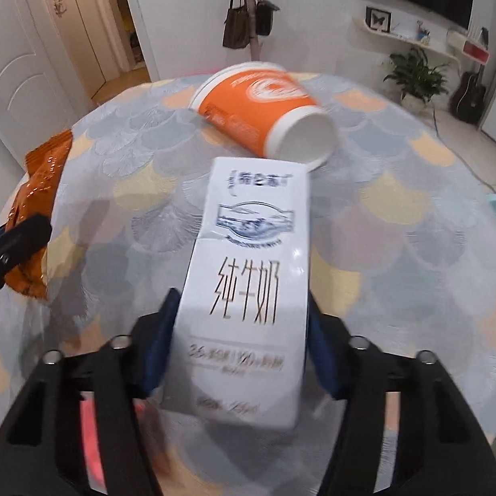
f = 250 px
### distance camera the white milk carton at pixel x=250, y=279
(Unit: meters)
0.102 m

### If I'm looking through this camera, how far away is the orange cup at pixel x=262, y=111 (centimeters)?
14.9 cm

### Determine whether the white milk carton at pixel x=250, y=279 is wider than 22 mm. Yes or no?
yes

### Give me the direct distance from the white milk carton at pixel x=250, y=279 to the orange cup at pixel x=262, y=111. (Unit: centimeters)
11.2 cm

